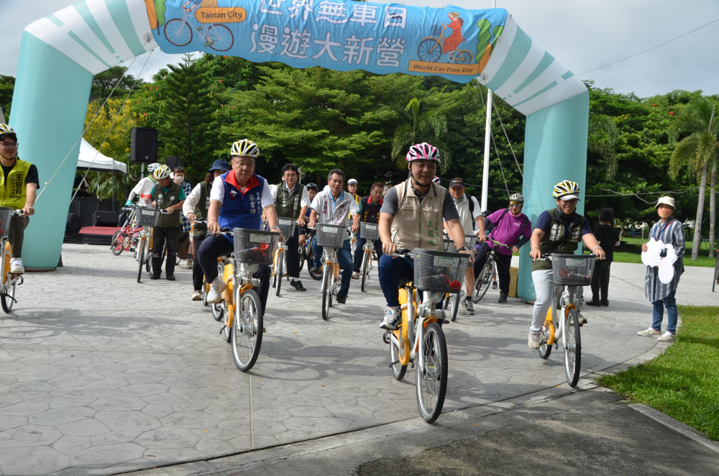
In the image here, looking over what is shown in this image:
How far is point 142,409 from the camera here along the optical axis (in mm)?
4402

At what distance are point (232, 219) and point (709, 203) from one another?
1927 inches

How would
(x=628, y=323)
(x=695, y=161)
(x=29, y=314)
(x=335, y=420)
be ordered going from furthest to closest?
(x=695, y=161) → (x=628, y=323) → (x=29, y=314) → (x=335, y=420)

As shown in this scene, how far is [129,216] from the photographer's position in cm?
1692

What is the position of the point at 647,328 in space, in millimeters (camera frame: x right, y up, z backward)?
(4236, -1327, -9484)

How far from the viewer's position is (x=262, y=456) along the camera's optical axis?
3.75m

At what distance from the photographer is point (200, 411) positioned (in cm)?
445

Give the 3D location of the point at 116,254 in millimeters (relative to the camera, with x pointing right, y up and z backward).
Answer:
(-6204, -412, -16438)

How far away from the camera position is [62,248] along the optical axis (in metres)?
17.8

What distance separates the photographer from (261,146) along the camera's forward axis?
3809 cm

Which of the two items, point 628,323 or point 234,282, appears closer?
point 234,282

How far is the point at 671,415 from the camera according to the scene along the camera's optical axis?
16.7 feet

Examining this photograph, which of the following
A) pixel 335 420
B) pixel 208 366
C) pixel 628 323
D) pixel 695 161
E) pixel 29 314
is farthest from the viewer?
pixel 695 161

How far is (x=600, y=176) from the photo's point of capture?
4197cm

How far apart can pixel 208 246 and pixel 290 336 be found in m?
1.42

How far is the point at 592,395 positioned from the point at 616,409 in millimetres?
431

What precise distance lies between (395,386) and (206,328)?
2812mm

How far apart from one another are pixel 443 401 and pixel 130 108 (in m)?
47.0

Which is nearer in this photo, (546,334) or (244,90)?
(546,334)

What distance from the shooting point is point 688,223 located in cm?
5503

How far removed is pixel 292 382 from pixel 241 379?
1.37 ft

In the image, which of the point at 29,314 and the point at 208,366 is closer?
the point at 208,366

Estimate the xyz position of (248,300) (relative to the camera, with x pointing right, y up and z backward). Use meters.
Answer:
(-0.97, -0.54, -5.64)
